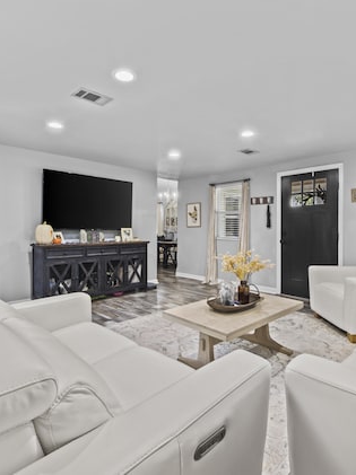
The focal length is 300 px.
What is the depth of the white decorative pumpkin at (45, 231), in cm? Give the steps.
Edges: (44, 222), (44, 244)
Physical span ≈ 32.5 cm
Span in pixels = 244 − 222 = 22 px
Distance from the camera = focal length × physical span / span in pixels = 300 × 32.5 / 22 = 443.2 cm
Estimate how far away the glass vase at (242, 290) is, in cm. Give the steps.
Edges: (243, 280), (243, 304)
Physical span ≈ 21.2 cm
Span in pixels = 304 − 280 = 24 px
Distance from the camera = focal length × physical span / span in pixels = 300 × 21.2 / 24 = 265.0 cm
